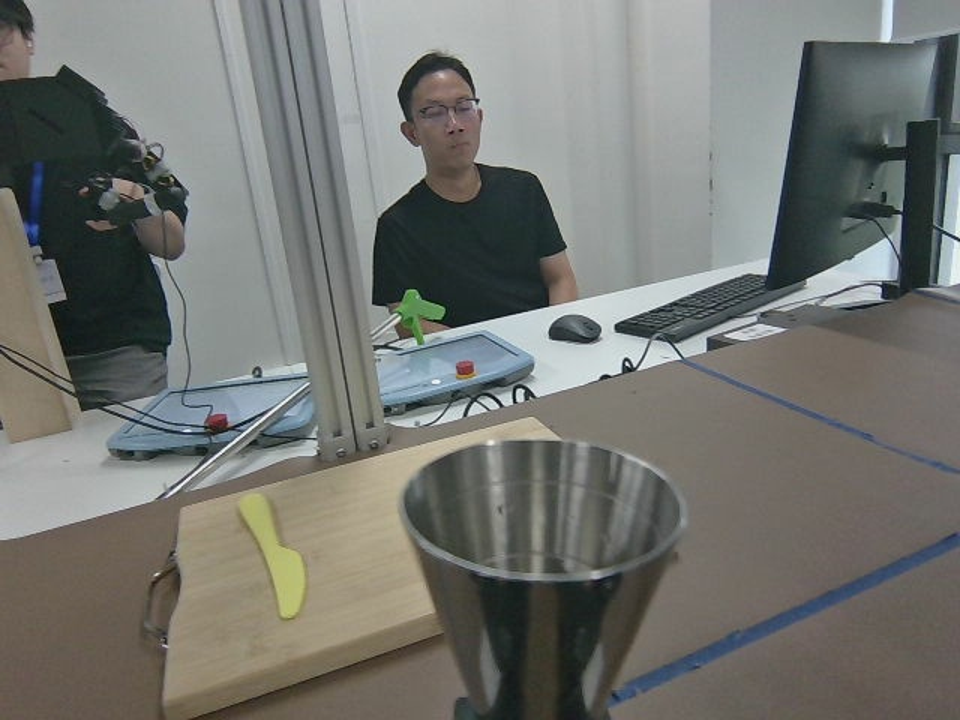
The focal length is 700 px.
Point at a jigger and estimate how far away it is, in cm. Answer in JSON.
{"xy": [545, 539], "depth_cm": 14.4}
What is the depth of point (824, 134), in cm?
92.4
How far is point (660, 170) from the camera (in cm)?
251.3
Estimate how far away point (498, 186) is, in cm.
175.7
